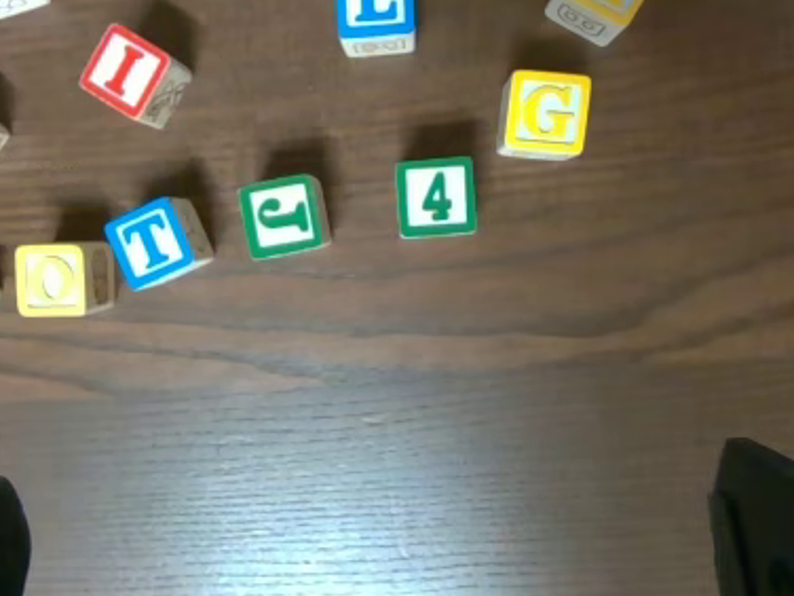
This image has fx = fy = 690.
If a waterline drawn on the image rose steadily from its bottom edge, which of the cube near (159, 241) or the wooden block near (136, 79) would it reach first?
the cube
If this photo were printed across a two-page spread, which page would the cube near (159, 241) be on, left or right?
left
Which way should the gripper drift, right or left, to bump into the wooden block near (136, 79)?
left
